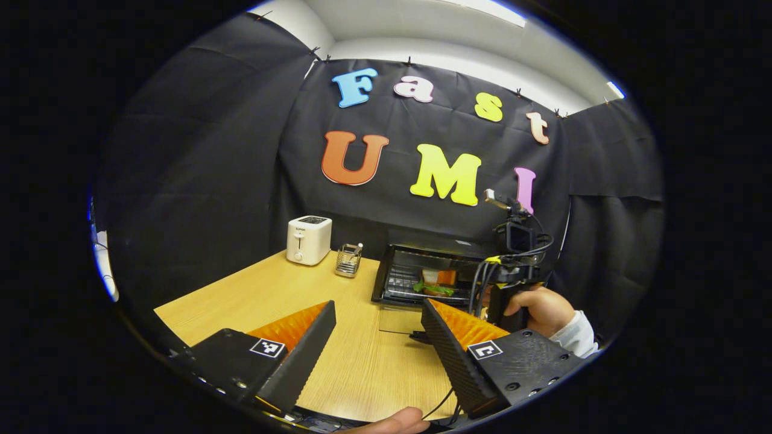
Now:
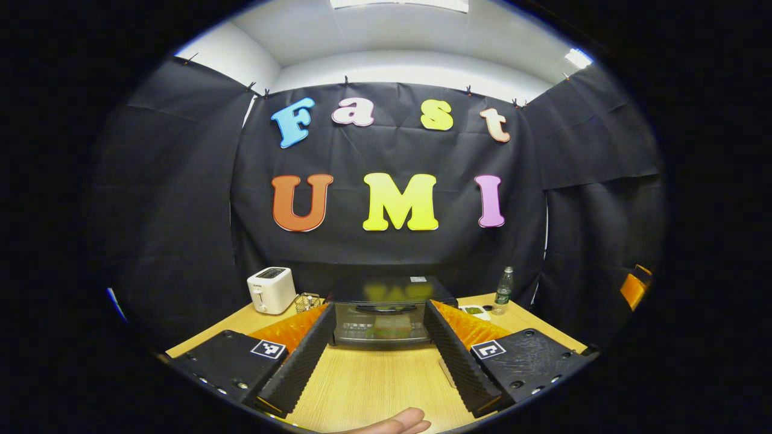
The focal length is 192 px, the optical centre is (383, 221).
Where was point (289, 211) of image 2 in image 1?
[339, 164]
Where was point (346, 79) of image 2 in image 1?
[409, 60]
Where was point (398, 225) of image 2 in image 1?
[442, 195]
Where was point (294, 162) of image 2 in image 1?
[350, 121]
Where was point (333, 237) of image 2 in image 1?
[379, 195]
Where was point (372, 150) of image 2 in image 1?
[428, 125]
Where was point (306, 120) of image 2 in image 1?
[368, 87]
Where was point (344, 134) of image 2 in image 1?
[403, 105]
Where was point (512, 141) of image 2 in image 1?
[550, 145]
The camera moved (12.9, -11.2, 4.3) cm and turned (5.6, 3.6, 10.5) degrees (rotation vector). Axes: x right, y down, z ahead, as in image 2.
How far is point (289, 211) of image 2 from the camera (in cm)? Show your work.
In image 1: (339, 164)
Lens distortion: too large to triangulate
Depth ~ 80.7 cm
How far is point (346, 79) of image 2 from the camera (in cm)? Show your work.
In image 1: (409, 60)
Lens distortion: too large to triangulate
Depth ~ 83.5 cm
